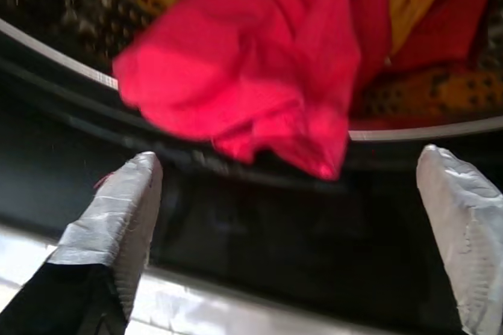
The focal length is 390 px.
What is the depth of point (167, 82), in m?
0.19
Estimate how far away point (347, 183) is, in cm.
20.0
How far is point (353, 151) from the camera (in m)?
0.20
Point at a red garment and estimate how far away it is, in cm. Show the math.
Location: (440, 42)
Endpoints: (431, 7), (474, 37)
Apparent size = √((474 - 431)² + (37 - 7)²) = 52 px
Physical size ≈ 4.0 cm
Depth = focal length · physical size / apparent size = 390 · 4.0 / 52 = 30.0 cm
